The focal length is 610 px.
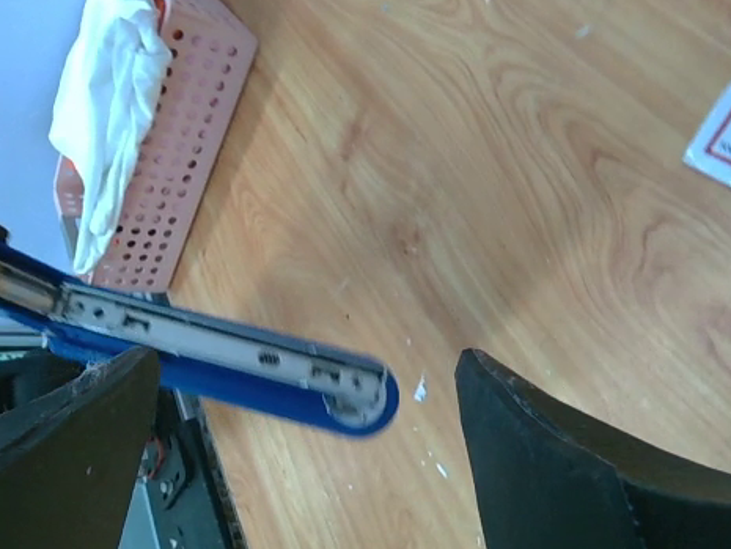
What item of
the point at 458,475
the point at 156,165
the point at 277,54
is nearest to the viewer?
the point at 458,475

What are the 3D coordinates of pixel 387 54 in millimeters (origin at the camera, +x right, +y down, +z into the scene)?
(13, -134, 376)

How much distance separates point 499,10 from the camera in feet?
1.024

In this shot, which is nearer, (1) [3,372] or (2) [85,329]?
(2) [85,329]

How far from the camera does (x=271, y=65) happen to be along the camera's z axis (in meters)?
0.487

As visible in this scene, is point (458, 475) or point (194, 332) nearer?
point (194, 332)

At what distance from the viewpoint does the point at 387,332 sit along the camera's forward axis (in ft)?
1.175

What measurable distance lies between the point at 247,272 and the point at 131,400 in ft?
1.201

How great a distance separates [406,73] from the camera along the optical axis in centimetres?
36.2

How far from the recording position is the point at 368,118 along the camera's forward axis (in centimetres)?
38.6

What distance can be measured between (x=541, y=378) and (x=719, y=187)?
0.344ft

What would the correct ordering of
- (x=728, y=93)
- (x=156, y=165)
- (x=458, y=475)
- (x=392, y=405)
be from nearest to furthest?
(x=728, y=93)
(x=392, y=405)
(x=458, y=475)
(x=156, y=165)

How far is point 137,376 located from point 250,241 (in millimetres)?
366

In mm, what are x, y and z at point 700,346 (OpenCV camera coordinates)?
(122, 26, 228)

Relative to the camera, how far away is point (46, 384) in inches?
20.07

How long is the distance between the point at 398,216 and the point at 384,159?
39 millimetres

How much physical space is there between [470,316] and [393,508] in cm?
12.1

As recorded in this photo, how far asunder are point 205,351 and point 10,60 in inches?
21.35

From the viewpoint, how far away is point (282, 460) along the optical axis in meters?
0.434

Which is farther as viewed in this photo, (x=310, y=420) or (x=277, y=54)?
(x=277, y=54)

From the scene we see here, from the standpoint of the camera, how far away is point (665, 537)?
0.060m

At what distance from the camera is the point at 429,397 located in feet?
1.078

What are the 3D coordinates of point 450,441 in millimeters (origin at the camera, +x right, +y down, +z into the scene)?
(43, 86, 316)
